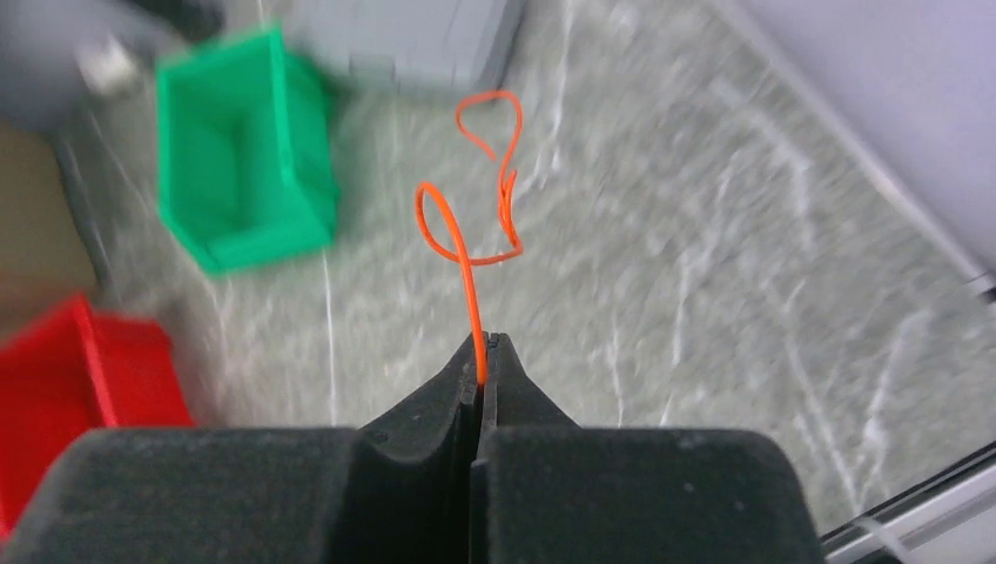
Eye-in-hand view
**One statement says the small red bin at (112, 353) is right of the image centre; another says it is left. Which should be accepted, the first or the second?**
the second

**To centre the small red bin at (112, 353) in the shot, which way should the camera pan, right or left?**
left

